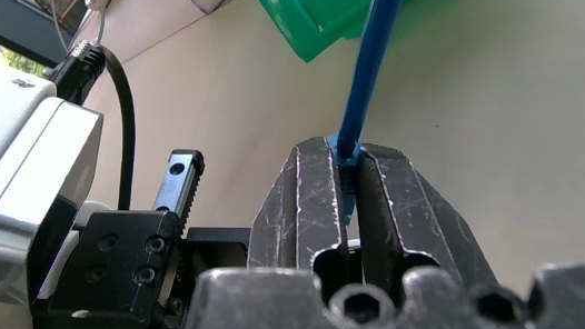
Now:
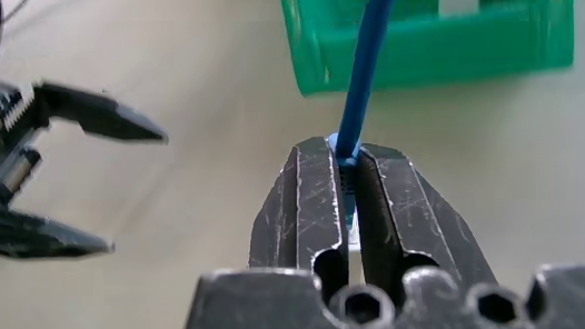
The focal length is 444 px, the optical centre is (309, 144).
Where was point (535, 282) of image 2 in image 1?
on the gripper
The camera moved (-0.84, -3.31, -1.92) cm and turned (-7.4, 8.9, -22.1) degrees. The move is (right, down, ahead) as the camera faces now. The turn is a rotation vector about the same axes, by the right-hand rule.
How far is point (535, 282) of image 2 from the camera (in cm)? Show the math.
Match in image 1: it moves with the camera, so can't triangulate
Estimated depth ~ 5.1 cm
